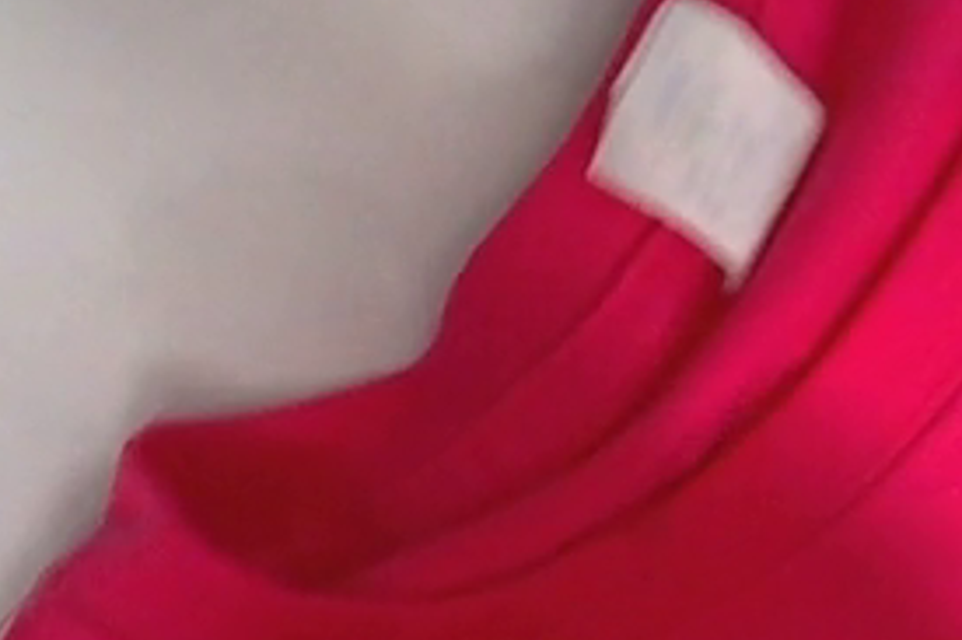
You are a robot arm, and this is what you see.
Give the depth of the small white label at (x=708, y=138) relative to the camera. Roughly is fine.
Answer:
17 cm
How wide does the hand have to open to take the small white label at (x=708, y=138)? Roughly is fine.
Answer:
3 cm
